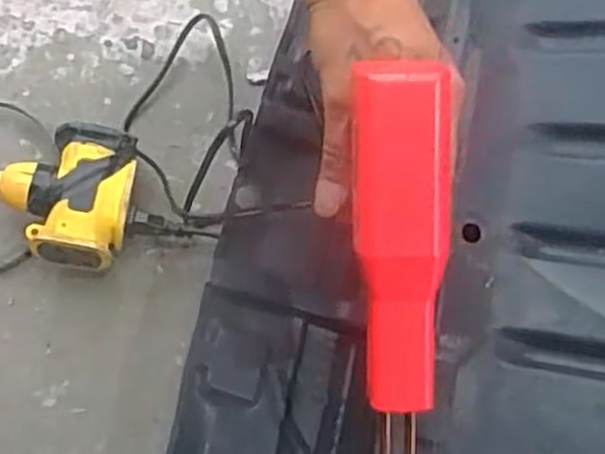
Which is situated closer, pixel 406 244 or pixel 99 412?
pixel 406 244

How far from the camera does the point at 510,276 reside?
47.0 centimetres

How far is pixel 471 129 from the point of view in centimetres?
49.8

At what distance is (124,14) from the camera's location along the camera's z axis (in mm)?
560

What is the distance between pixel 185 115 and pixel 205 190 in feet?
0.196

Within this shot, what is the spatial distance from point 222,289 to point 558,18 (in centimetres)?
28.4

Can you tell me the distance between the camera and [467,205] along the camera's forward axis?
48.5cm

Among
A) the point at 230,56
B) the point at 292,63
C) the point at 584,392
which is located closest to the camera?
the point at 584,392

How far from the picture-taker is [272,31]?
0.564 m

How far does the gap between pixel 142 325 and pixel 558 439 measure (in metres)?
0.258

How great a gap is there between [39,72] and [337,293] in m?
0.269

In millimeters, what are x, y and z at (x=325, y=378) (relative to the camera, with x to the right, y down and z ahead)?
(14, 93, 472)

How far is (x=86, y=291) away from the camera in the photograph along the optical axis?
49.2 cm

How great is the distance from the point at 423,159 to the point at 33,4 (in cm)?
36.1

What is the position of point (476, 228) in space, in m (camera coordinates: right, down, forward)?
(0.109, 0.001, 0.481)

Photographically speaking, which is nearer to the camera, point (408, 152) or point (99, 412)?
point (408, 152)

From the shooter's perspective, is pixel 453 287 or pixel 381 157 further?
pixel 453 287

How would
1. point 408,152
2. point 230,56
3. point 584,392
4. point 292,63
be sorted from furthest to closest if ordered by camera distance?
point 230,56 > point 292,63 > point 584,392 > point 408,152

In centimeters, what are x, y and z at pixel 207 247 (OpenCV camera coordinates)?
(-6.3, 1.3, 50.8)

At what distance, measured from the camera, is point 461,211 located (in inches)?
19.10

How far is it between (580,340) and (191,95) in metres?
0.305

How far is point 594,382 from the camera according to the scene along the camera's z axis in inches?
17.27

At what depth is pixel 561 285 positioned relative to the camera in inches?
18.19
